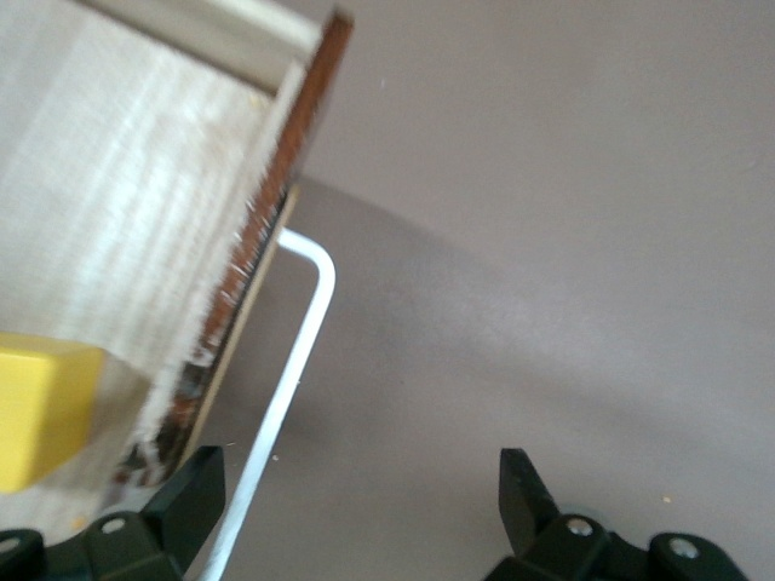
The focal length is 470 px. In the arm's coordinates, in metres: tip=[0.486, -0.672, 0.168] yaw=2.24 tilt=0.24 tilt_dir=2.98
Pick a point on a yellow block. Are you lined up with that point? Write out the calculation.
Yellow block: pixel (50, 375)
Going straight down, the gripper lands at: (333, 401)
Gap right in the picture ≈ -0.109 m
Gap up in the picture ≈ 0.036 m
Picture right, in the arm's axes = (cos(yaw), sin(yaw)) = (cos(2.24), sin(2.24)) = (-0.620, 0.784)
Picture up, in the arm's axes = (-sin(yaw), cos(yaw)) = (-0.784, -0.620)
Move = gap right × picture right + gap up × picture up = -0.109 × (-0.620, 0.784) + 0.036 × (-0.784, -0.620) = (0.039, -0.108) m
Target = tip + move = (0.486, -0.672) + (0.039, -0.108) = (0.525, -0.780) m
Length of the move = √(0.039² + (-0.108)²) = 0.115 m
Lined up (within 0.02 m)? 0.115 ≥ 0.02, so no
